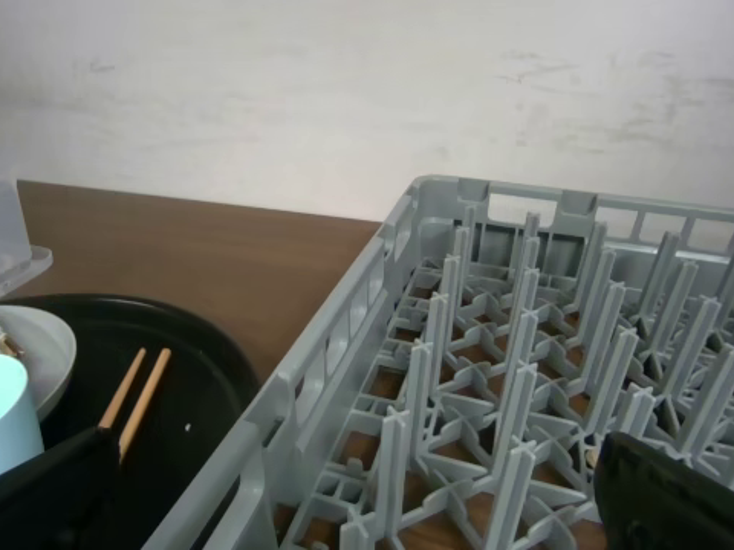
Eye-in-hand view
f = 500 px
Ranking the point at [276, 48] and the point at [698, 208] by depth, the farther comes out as the point at [276, 48].
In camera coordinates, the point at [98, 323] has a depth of 42 cm.
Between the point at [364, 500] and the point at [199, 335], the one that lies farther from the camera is the point at [199, 335].
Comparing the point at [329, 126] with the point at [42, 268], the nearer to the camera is the point at [42, 268].
